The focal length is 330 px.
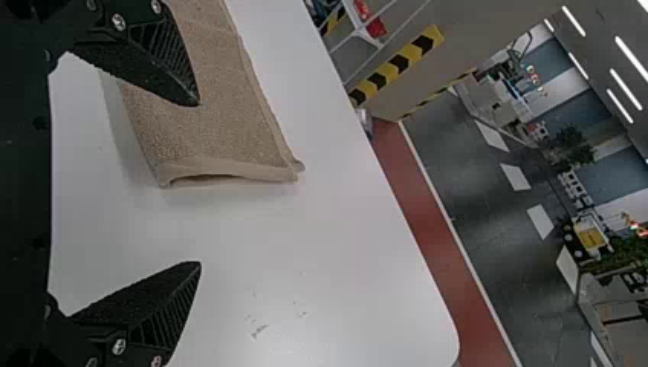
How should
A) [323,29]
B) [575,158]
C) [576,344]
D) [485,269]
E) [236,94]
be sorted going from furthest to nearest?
[575,158], [576,344], [485,269], [323,29], [236,94]

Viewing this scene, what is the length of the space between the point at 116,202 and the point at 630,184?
46.346 ft

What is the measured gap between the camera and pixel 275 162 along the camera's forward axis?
0.365 metres

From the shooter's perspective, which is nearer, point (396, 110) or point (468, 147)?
point (396, 110)

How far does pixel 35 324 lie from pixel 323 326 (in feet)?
0.813

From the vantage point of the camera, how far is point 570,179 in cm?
1124.3

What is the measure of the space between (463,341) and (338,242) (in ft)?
6.989

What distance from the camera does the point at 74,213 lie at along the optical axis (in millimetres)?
209

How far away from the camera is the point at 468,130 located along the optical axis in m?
5.374

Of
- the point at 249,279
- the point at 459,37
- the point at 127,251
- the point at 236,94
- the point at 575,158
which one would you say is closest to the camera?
the point at 127,251

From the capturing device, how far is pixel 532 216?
5.735 m

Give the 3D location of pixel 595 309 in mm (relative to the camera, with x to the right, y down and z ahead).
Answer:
(4249, 2035, 5247)

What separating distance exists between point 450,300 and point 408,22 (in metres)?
1.858

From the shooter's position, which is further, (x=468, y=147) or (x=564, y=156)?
(x=564, y=156)

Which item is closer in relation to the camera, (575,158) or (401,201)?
(401,201)

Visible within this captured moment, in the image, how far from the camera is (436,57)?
2277mm

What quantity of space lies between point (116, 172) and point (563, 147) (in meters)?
12.845

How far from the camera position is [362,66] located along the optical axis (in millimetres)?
2330

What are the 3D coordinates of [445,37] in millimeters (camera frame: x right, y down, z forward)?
(740, -919, 2096)

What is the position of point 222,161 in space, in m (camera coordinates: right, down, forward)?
(-0.099, -0.019, 0.307)

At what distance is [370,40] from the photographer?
208.1 cm

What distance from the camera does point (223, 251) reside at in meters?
0.272

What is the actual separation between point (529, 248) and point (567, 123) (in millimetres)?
7679
